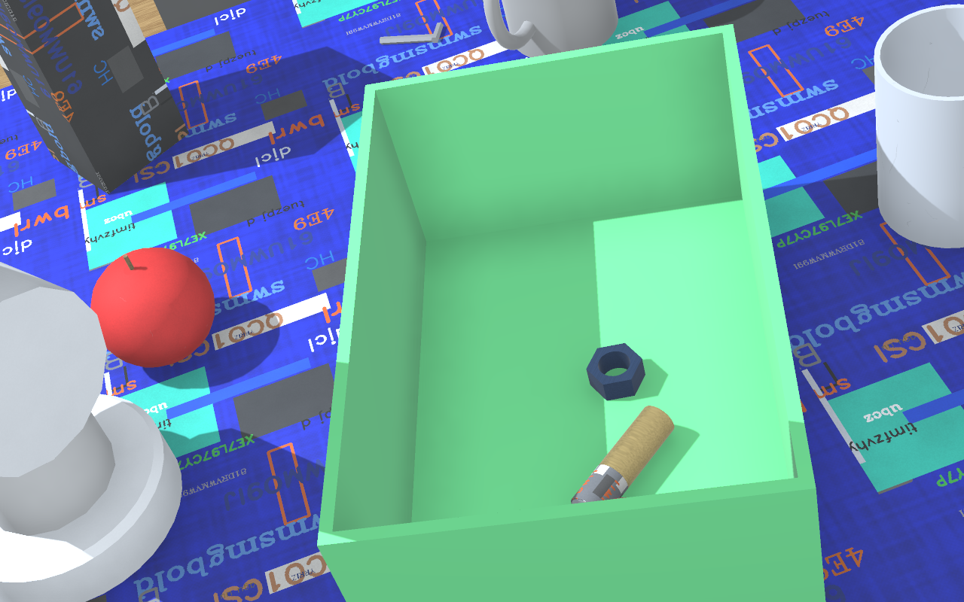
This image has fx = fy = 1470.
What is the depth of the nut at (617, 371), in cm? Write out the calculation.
True size ≈ 2.9 cm
Edges: (588, 377), (643, 366)
Size in the image = √((643 − 588)² + (377 − 366)²) = 56 px
Distance = focal length × true size ÷ size in the image = 1470 × 2.9 ÷ 56 = 76.1 cm
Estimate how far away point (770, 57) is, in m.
0.936
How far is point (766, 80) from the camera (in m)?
0.921
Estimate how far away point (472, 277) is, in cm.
85.3
